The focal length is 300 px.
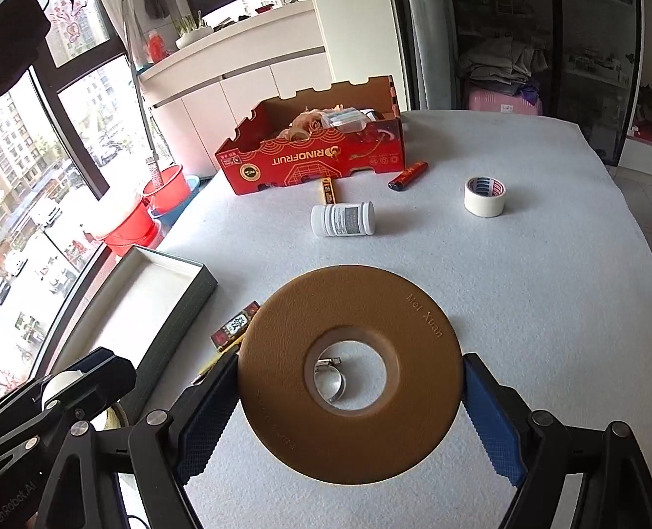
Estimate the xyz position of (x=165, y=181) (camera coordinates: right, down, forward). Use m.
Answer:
(-0.952, -0.492, 1.552)

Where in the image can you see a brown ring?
(350, 372)

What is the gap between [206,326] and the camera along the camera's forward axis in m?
0.330

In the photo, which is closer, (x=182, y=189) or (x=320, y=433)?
(x=320, y=433)

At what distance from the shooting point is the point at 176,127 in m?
1.457

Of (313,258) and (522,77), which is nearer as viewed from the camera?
(313,258)

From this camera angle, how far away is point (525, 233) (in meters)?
0.296

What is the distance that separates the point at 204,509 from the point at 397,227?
371mm

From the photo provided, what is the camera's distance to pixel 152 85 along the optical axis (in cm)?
124.4

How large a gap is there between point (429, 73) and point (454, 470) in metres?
0.986

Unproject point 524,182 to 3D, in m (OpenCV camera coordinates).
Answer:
(0.280, -0.121, 0.352)

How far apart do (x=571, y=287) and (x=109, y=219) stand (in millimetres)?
1568

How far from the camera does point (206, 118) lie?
136.8 cm

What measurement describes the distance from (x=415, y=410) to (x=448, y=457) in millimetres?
147

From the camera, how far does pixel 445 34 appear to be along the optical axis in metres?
0.666

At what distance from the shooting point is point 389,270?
316 millimetres

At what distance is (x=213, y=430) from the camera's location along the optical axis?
82 millimetres

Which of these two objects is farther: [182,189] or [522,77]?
[182,189]
